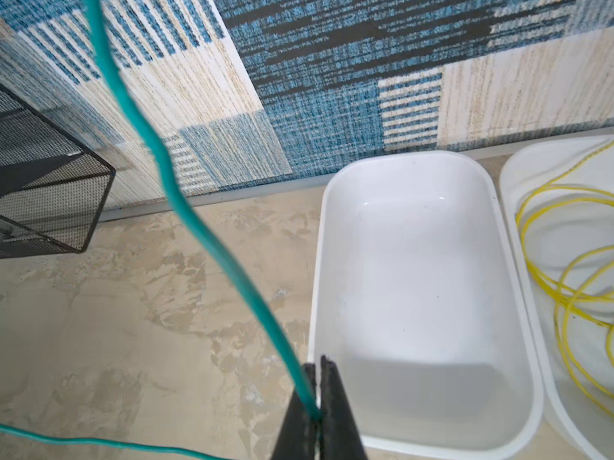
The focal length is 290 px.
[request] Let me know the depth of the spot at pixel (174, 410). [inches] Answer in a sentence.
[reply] The range from the camera to the spot at pixel (174, 410) is 12.8 inches.
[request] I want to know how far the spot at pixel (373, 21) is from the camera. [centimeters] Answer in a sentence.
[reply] The z-distance from the camera to the spot at pixel (373, 21) is 27.1 centimeters.
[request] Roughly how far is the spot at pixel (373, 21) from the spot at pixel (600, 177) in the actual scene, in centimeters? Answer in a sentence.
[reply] As the crow flies, the spot at pixel (373, 21) to the spot at pixel (600, 177) is 25.5 centimeters.
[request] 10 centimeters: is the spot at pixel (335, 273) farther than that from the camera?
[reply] Yes.
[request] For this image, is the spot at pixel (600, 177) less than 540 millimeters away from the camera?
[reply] Yes.
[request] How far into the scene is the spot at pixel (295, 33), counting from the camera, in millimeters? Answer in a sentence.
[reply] The spot at pixel (295, 33) appears at a camera distance of 285 millimeters.
